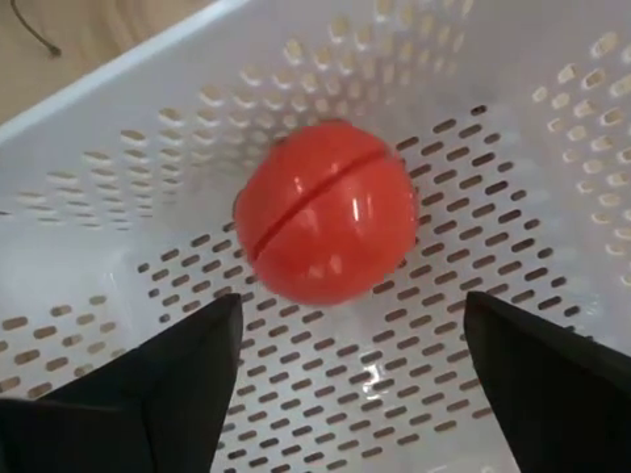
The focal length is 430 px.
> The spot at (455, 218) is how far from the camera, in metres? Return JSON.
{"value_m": 0.153}
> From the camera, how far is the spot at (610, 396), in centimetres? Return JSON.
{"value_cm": 6.0}
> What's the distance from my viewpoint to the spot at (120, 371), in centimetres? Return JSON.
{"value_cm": 6.6}
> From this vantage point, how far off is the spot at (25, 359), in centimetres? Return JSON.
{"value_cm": 12.9}
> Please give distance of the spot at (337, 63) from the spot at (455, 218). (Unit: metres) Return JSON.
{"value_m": 0.073}
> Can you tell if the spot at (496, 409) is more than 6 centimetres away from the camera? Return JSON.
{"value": true}
